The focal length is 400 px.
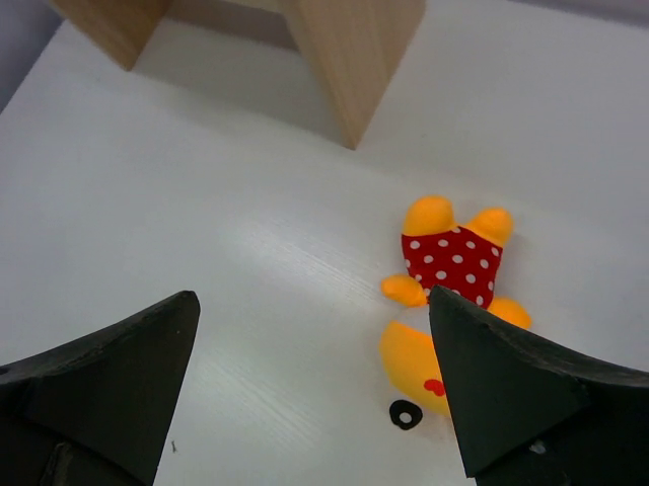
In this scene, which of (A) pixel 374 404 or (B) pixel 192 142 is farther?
(B) pixel 192 142

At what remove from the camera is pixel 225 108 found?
20.63 inches

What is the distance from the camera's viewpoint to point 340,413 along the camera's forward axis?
39.1cm

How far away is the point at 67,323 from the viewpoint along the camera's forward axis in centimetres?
50.4

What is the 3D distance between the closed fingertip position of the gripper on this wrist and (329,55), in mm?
251

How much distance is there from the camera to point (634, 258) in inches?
14.12

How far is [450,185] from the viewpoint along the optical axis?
0.421 m

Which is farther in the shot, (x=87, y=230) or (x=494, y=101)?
(x=87, y=230)

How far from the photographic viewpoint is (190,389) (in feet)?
1.438

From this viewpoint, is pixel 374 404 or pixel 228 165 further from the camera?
pixel 228 165

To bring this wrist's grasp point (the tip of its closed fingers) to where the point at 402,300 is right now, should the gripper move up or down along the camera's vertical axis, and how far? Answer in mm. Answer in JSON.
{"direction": "down", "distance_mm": 27}

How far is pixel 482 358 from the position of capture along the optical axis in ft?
0.324

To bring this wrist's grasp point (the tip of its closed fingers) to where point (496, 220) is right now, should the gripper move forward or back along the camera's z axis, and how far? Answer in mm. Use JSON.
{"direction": "forward", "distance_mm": 195}

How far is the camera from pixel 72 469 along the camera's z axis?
76 mm

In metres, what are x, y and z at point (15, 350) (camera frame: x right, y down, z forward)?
(-0.404, 0.136, 0.514)

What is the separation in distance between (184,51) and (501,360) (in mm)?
622

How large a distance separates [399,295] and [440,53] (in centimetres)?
30.3

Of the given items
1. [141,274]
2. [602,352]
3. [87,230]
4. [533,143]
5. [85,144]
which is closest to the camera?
[602,352]

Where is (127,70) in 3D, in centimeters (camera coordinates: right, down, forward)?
(-29.6, -26.1, 58.9)

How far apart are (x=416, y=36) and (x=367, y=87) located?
0.122m

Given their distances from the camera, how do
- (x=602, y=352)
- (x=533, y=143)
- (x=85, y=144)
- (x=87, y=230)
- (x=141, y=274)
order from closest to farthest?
(x=602, y=352)
(x=533, y=143)
(x=141, y=274)
(x=87, y=230)
(x=85, y=144)

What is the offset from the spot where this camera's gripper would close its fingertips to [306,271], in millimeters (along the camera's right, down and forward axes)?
(-16, 9, 289)

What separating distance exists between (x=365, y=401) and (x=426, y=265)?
149 mm

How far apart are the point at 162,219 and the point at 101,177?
0.422ft

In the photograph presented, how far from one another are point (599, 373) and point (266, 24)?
0.588 metres

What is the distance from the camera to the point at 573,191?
387 millimetres

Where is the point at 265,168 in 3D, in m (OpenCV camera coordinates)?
(-0.074, -0.094, 0.485)
